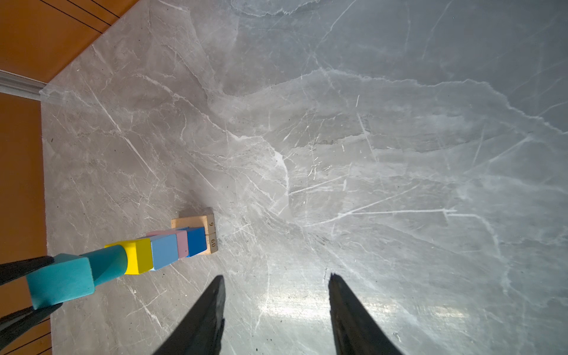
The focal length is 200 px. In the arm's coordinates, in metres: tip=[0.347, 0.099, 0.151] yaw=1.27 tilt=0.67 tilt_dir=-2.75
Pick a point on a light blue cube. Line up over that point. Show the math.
Light blue cube: pixel (164, 250)
Spot straight below the gripper: (332, 225)
Offset right in the image ≈ -0.169 m
Offset up in the image ≈ -0.027 m
Image right, in the arm's axes = (cos(yaw), sin(yaw)) = (cos(1.27), sin(1.27)) = (0.296, 0.955)
Image up, in the arm's axes = (-sin(yaw), cos(yaw)) = (-0.955, 0.296)
Move = offset right * image right + offset up * image up = -0.169 * (0.296, 0.955) + (-0.027) * (-0.955, 0.296) = (-0.024, -0.169) m
Goal = tip + move = (0.347, 0.099) + (-0.024, -0.169) = (0.323, -0.070) m
Distance to move = sqrt((-0.024)^2 + (-0.169)^2) = 0.171 m
Lined up to begin with (within 0.02 m)? 0.171 >= 0.02, so no
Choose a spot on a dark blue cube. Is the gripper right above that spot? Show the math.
Dark blue cube: pixel (197, 241)
Spot straight below the gripper: (332, 225)
Offset right in the image ≈ -0.170 m
Offset up in the image ≈ -0.030 m
Image right, in the arm's axes = (cos(yaw), sin(yaw)) = (cos(1.27), sin(1.27)) = (0.296, 0.955)
Image up, in the arm's axes = (-sin(yaw), cos(yaw)) = (-0.955, 0.296)
Move = offset right * image right + offset up * image up = -0.170 * (0.296, 0.955) + (-0.030) * (-0.955, 0.296) = (-0.022, -0.171) m
Goal = tip + move = (0.347, 0.099) + (-0.022, -0.171) = (0.325, -0.072) m
Distance to move = sqrt((-0.022)^2 + (-0.171)^2) = 0.172 m
Lined up (within 0.02 m)? 0.172 >= 0.02, so no
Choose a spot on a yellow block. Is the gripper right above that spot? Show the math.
Yellow block: pixel (140, 256)
Spot straight below the gripper: (332, 225)
Offset right in the image ≈ -0.168 m
Offset up in the image ≈ -0.025 m
Image right, in the arm's axes = (cos(yaw), sin(yaw)) = (cos(1.27), sin(1.27)) = (0.296, 0.955)
Image up, in the arm's axes = (-sin(yaw), cos(yaw)) = (-0.955, 0.296)
Move = offset right * image right + offset up * image up = -0.168 * (0.296, 0.955) + (-0.025) * (-0.955, 0.296) = (-0.026, -0.168) m
Goal = tip + move = (0.347, 0.099) + (-0.026, -0.168) = (0.321, -0.069) m
Distance to move = sqrt((-0.026)^2 + (-0.168)^2) = 0.170 m
Lined up (within 0.02 m)? 0.170 >= 0.02, so no
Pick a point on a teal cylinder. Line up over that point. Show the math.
Teal cylinder: pixel (107, 264)
Spot straight below the gripper: (332, 225)
Offset right in the image ≈ -0.185 m
Offset up in the image ≈ -0.028 m
Image right, in the arm's axes = (cos(yaw), sin(yaw)) = (cos(1.27), sin(1.27)) = (0.296, 0.955)
Image up, in the arm's axes = (-sin(yaw), cos(yaw)) = (-0.955, 0.296)
Move = offset right * image right + offset up * image up = -0.185 * (0.296, 0.955) + (-0.028) * (-0.955, 0.296) = (-0.028, -0.185) m
Goal = tip + move = (0.347, 0.099) + (-0.028, -0.185) = (0.319, -0.086) m
Distance to move = sqrt((-0.028)^2 + (-0.185)^2) = 0.187 m
Lined up to begin with (within 0.02 m)? 0.187 >= 0.02, so no
